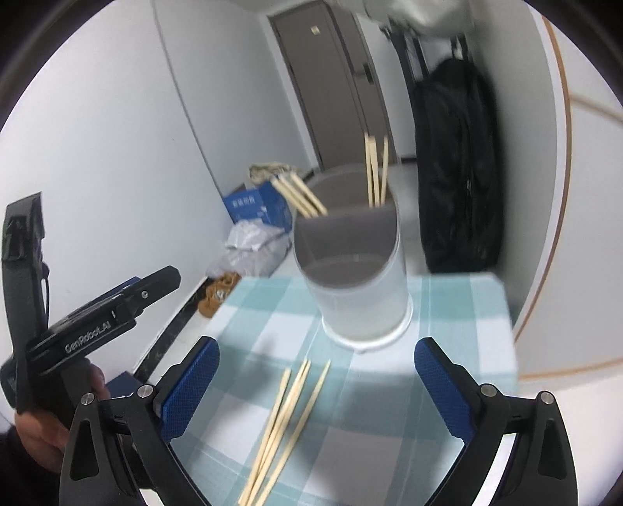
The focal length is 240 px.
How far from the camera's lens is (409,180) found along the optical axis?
1.73 metres

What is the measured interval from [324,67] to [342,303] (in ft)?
8.09

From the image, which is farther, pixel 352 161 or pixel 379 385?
pixel 352 161

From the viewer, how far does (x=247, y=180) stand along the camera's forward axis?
1.53m

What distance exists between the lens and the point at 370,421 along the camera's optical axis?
7.52 inches

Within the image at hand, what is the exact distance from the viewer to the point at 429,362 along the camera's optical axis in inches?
3.37

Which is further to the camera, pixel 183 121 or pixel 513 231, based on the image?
pixel 183 121

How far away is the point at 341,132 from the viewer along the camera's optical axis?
84.13 inches

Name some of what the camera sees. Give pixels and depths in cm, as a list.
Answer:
- holder (351, 273): 22.0 cm
- loose chopsticks (283, 418): 21.3 cm

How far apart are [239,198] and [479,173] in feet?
4.10

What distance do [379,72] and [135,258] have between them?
2350 millimetres

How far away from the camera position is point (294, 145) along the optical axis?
2.11 meters

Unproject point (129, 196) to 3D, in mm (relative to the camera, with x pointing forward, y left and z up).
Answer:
(787, 846, 324)

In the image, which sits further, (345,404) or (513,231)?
(513,231)

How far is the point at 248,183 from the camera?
1529 mm

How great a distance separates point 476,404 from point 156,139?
1366mm

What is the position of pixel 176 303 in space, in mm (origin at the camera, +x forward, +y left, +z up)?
(1042, 717, -171)

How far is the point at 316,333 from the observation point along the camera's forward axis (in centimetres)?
30.3
